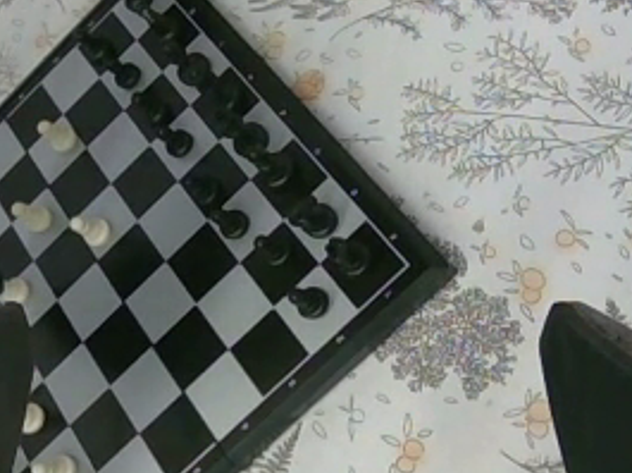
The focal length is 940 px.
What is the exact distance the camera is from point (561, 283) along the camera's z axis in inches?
16.89

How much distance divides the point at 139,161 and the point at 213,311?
0.103m

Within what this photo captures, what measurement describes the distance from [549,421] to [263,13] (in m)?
0.276

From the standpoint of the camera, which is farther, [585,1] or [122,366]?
[122,366]

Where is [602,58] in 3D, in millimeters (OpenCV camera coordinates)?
(137, -85, 449)

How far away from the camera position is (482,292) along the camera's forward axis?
44.2 cm

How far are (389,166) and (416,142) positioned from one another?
0.018m

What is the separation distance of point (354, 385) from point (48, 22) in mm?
323

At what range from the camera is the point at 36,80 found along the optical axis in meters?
0.572

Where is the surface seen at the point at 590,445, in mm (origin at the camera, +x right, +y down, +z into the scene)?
(38, 29, 131)

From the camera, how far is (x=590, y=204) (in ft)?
1.421

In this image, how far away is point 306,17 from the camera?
1.716 ft

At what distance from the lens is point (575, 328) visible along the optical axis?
137mm

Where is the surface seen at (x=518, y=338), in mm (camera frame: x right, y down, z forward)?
(92, 46, 430)

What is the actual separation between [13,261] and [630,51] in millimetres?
354

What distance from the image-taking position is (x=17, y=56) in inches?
23.88

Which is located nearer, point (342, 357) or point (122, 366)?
point (342, 357)

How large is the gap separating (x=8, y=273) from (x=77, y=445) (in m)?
0.114

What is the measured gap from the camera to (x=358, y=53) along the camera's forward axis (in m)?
0.504

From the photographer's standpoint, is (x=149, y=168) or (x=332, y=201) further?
(x=149, y=168)

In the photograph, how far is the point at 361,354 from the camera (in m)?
0.450
